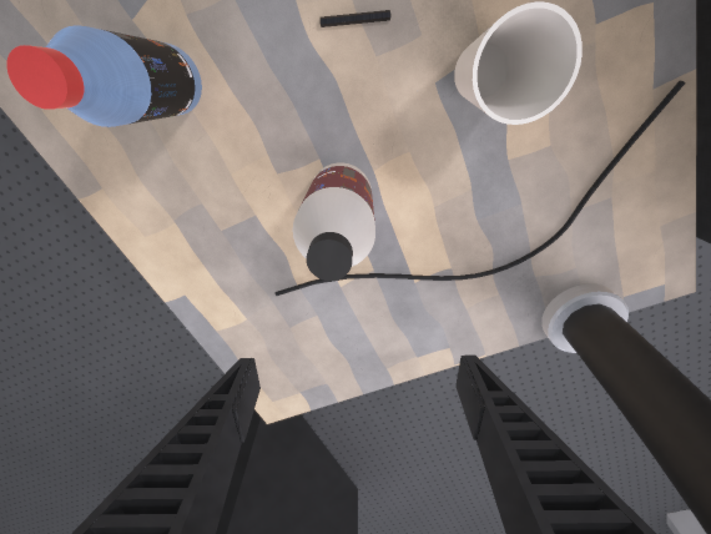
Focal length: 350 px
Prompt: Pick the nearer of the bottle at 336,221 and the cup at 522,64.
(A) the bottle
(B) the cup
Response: (A)

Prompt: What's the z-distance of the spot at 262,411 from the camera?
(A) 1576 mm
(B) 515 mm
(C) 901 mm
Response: (B)

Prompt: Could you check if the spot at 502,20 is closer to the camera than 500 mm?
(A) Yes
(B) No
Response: (A)

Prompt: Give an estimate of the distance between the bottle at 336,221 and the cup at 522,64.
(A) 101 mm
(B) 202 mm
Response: (B)

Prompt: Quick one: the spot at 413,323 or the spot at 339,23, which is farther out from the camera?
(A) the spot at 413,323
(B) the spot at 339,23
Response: (A)

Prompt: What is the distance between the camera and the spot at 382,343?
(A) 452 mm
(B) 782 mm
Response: (A)

